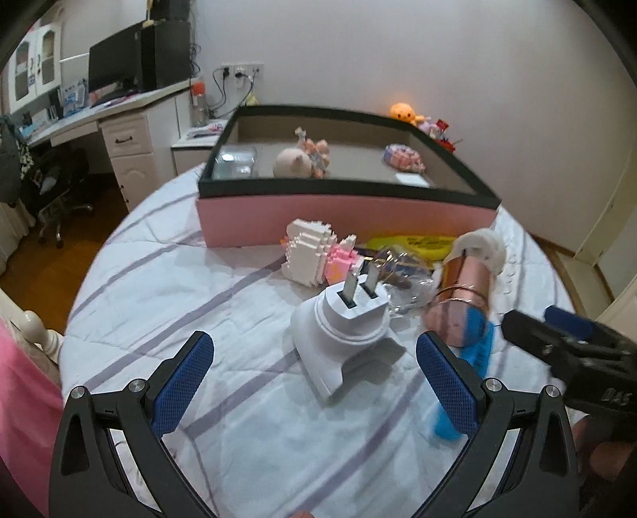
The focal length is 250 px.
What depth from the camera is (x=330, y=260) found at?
0.151 metres

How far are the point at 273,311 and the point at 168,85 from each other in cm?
128.1

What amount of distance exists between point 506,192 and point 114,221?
8.900 feet

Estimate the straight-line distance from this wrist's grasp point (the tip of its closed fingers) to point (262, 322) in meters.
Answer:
0.034

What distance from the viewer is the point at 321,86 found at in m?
1.052

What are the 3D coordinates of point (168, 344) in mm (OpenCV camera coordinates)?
(-87, 50, 124)

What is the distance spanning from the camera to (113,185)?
1.414m

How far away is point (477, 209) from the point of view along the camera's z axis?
19.3cm

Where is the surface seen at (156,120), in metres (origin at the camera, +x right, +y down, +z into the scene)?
(-0.675, -0.609, 0.769)

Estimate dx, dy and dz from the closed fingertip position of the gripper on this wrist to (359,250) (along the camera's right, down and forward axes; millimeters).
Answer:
(34, -43, 44)

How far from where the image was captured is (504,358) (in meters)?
0.140

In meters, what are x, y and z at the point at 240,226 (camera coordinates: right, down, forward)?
(-0.053, -0.026, 0.173)

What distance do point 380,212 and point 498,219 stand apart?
229mm

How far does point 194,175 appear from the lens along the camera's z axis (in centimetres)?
25.2

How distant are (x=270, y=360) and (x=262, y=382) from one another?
14 millimetres

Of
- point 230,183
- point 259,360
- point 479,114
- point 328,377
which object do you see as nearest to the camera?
point 328,377

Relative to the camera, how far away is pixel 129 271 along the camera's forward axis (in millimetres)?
152

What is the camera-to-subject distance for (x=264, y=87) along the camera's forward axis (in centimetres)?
105.9

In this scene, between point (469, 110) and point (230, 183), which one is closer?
point (230, 183)

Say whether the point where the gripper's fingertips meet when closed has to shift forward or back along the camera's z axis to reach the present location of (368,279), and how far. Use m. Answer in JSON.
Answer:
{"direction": "back", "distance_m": 0.019}

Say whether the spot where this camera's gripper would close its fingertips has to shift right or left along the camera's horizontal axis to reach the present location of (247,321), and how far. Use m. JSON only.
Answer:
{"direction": "left", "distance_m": 0.040}

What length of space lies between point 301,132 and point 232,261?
143 mm

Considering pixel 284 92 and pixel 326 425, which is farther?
pixel 284 92

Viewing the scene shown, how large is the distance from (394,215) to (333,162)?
14.8 centimetres

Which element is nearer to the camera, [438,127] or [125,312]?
[125,312]

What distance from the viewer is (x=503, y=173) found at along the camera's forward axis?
124.8cm

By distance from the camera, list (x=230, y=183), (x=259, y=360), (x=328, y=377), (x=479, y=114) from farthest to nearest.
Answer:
(x=479, y=114)
(x=230, y=183)
(x=259, y=360)
(x=328, y=377)
